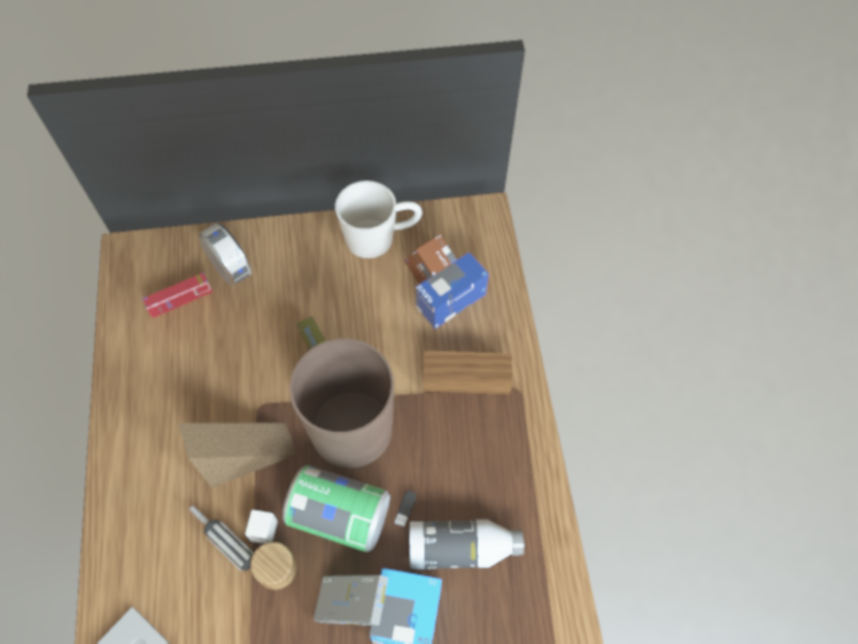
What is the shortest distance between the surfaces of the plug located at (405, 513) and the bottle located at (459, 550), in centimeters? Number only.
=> 1.1
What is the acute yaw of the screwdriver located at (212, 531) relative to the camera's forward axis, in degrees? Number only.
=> 50
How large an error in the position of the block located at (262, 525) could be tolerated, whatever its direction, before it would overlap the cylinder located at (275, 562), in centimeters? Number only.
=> 0.7
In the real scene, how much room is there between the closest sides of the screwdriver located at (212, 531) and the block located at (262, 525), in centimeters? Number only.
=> 0.8
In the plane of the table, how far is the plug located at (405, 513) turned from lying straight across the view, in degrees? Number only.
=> 70
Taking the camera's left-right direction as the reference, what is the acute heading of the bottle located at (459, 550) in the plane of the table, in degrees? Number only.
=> 2
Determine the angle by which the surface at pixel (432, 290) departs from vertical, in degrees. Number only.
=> 89
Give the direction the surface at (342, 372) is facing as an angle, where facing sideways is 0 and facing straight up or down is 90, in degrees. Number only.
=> 3
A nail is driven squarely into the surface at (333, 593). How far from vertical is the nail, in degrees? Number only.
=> 47
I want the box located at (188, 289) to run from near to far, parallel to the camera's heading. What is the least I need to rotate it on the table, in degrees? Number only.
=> 61
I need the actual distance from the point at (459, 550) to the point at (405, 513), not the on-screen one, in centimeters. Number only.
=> 9.3
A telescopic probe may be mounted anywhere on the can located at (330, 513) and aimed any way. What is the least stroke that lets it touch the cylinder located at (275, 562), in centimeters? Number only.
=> 2.3
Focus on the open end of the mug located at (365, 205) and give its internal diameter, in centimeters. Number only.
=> 7.8
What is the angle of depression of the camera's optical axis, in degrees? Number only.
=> 62
